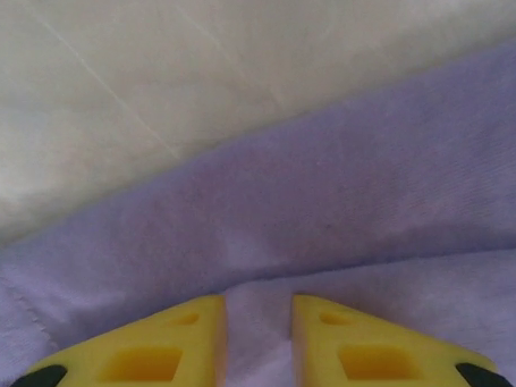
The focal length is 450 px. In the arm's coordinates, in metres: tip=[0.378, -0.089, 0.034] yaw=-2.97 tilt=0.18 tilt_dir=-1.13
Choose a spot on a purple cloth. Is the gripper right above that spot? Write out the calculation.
Purple cloth: pixel (480, 167)
Where the gripper would land: (260, 305)
Gap right in the image ~ 0.045 m
Gap up in the image ~ 0.031 m
Image right, in the arm's axes = (cos(yaw), sin(yaw)) = (cos(-2.97), sin(-2.97)) = (-0.985, -0.171)
Image up, in the arm's axes = (-sin(yaw), cos(yaw)) = (0.171, -0.985)
Move = gap right * image right + gap up * image up = 0.045 * (-0.985, -0.171) + 0.031 * (0.171, -0.985) = (-0.039, -0.038) m
Goal = tip + move = (0.378, -0.089) + (-0.039, -0.038) = (0.339, -0.127) m
Distance to move = sqrt((-0.039)**2 + (-0.038)**2) = 0.054 m
Lined up (within 0.02 m)? 0.054 >= 0.02, so no
